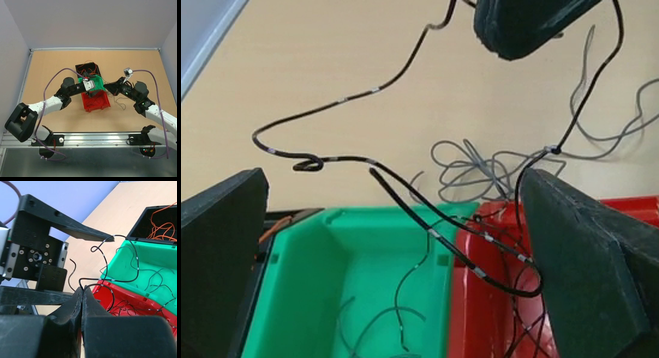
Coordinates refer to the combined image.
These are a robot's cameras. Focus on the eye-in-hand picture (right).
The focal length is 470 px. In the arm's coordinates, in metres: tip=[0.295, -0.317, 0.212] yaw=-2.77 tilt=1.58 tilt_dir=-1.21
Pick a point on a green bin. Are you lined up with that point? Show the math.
Green bin: at (372, 311)
Where the gripper would land, going straight down: (523, 332)
Gap right in the picture ≈ -0.103 m
Gap up in the picture ≈ 0.026 m
Picture right, in the arm's axes = (cos(yaw), sin(yaw)) = (cos(-2.77), sin(-2.77)) = (-0.932, -0.363)
Picture up, in the arm's axes = (-sin(yaw), cos(yaw)) = (0.363, -0.932)
Move = gap right · picture right + gap up · picture up = -0.103 · (-0.932, -0.363) + 0.026 · (0.363, -0.932) = (0.105, 0.013) m
Target = tip + move = (0.295, -0.317) + (0.105, 0.013) = (0.400, -0.304) m
Distance to move = √(0.105² + 0.013²) = 0.106 m
Lined up (within 0.02 m)? 0.106 ≥ 0.02, so no
